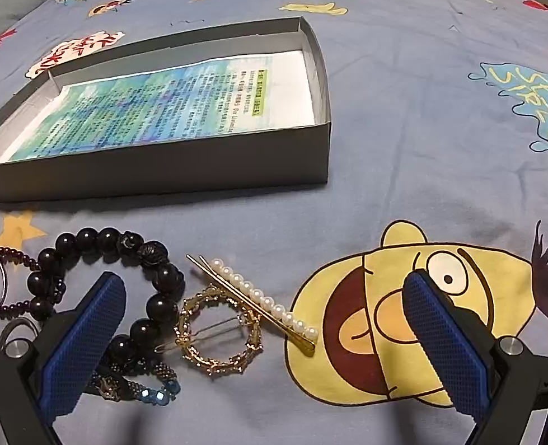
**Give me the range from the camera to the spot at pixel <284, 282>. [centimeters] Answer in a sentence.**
The estimated depth of the spot at pixel <284, 282> from the camera is 15.3 cm.

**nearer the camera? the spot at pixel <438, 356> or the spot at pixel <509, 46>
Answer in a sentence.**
When the spot at pixel <438, 356> and the spot at pixel <509, 46> are compared by distance to the camera, the closer is the spot at pixel <438, 356>.

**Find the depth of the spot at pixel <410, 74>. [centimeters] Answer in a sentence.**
From the look of it, the spot at pixel <410, 74> is 26.3 cm from the camera.

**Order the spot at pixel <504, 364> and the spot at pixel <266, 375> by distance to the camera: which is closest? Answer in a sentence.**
In the comparison between the spot at pixel <504, 364> and the spot at pixel <266, 375>, the closer to the camera is the spot at pixel <504, 364>.

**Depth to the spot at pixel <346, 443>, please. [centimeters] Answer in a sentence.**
From the look of it, the spot at pixel <346, 443> is 12.1 cm from the camera.

